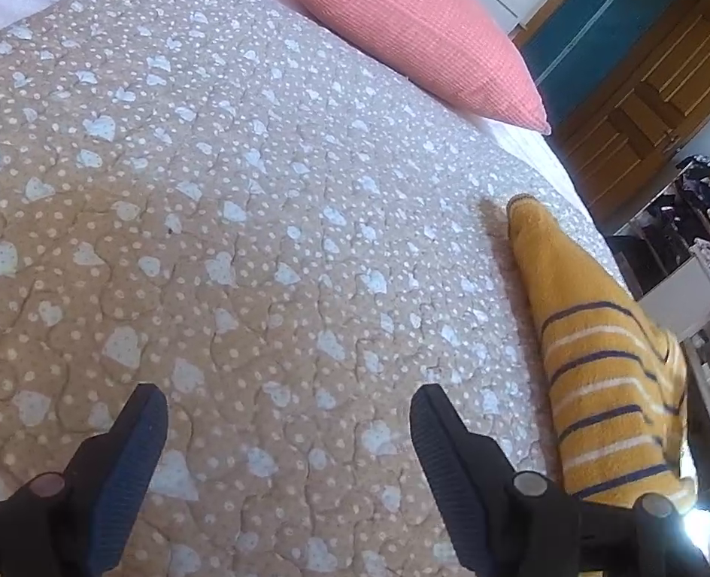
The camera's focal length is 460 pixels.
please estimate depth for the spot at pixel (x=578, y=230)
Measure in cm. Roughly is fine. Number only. 66
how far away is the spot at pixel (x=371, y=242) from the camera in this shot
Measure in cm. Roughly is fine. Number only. 28
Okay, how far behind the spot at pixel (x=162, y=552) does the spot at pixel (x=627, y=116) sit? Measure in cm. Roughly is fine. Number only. 240
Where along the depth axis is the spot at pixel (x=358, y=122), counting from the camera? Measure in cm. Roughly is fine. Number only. 39
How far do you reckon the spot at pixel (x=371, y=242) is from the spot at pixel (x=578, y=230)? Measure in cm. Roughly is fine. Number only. 51
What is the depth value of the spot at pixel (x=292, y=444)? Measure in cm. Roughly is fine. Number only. 17
